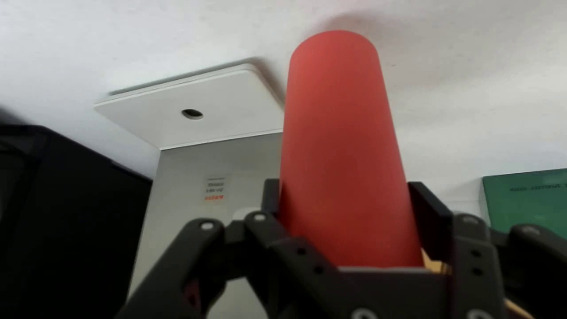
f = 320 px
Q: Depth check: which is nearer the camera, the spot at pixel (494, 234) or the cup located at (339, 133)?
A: The spot at pixel (494, 234)
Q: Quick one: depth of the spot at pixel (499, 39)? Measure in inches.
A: 9.3 inches
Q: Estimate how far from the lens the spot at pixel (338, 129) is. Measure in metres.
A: 0.158 metres
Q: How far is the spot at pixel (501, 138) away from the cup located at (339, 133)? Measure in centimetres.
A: 30.0 centimetres
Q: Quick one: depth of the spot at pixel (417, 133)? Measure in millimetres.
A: 366 millimetres
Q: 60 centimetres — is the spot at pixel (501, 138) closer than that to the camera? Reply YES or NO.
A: YES
